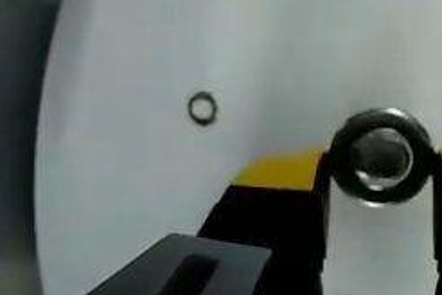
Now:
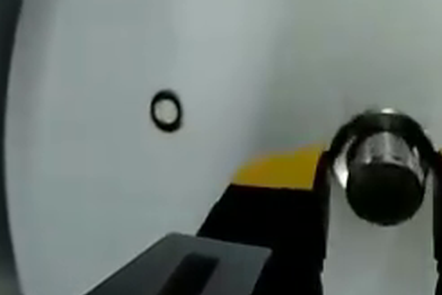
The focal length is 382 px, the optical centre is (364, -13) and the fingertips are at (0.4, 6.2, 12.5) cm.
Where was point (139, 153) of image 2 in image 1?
[171, 144]
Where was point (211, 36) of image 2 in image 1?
[237, 48]
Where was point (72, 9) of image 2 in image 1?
[110, 18]
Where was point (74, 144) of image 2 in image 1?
[110, 136]
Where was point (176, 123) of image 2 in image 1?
[210, 119]
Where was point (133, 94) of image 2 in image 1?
[169, 94]
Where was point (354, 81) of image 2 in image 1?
[360, 86]
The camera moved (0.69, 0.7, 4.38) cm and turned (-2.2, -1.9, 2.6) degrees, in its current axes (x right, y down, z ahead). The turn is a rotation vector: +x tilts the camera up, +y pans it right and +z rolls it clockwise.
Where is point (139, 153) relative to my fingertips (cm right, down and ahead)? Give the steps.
Match in image 1: (171, 144)
Lens distortion: too large to triangulate
Depth ≈ 14.4 cm
Right of the camera ≈ -10.6 cm
Down from the camera ≈ 7.8 cm
From the fingertips = (right, down, depth) − fingertips = (-10.6, 7.8, 14.4) − (0.4, 6.2, 12.5) = (-11.0, 1.6, 1.9) cm
If I closed now, would that point be between the fingertips? no
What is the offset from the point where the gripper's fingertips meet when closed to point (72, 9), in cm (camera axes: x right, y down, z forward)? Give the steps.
Match in image 1: (110, 18)
Lens distortion: too large to triangulate
Depth ≈ 16.4 cm
Right of the camera ≈ -16.0 cm
Down from the camera ≈ 1.2 cm
From the fingertips = (right, down, depth) − fingertips = (-16.0, 1.2, 16.4) − (0.4, 6.2, 12.5) = (-16.4, -5.0, 3.9) cm
If I closed now, would that point be between the fingertips? no
